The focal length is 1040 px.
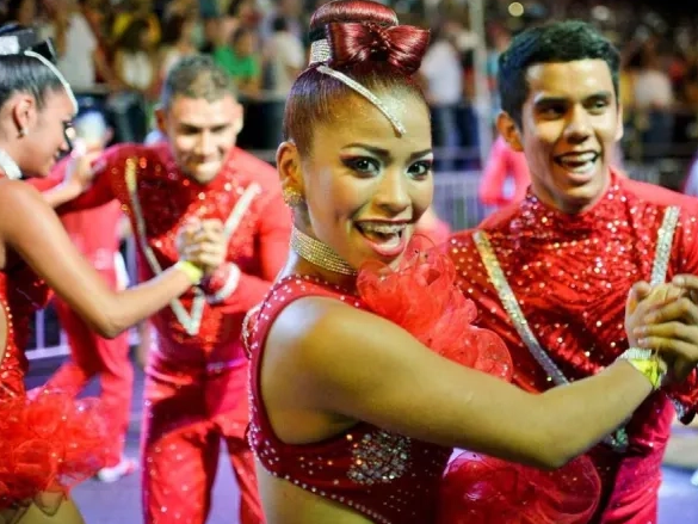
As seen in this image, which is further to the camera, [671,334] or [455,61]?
[455,61]

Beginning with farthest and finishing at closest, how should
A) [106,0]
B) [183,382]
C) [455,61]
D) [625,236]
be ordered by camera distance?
[455,61] → [106,0] → [183,382] → [625,236]

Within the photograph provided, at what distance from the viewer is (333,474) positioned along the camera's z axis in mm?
1714

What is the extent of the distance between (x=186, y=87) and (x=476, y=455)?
6.65ft

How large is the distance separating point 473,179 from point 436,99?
1014mm

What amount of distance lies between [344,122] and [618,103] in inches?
47.9

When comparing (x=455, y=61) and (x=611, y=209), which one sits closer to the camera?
(x=611, y=209)

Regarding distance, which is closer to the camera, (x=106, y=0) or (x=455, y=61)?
(x=106, y=0)

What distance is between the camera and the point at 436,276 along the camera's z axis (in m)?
1.82

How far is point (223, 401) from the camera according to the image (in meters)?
3.42

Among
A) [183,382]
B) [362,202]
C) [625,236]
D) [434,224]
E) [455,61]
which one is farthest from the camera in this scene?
[455,61]

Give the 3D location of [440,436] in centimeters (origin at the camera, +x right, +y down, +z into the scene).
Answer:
(14, 27, 160)

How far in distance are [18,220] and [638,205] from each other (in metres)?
1.51

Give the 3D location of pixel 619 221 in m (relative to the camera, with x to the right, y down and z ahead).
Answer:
(0.65, -0.10, 2.47)

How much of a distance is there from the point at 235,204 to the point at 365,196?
1.91m

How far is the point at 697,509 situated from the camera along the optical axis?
197 inches

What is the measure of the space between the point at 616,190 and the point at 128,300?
1.26 meters

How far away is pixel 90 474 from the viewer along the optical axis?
2.68 m

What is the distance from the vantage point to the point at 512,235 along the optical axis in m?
2.54

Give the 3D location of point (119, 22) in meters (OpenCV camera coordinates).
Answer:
(-1.98, -2.07, 9.05)

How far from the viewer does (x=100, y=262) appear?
6.11m

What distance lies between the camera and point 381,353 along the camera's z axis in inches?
62.3

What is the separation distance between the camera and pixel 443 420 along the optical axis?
1580 millimetres
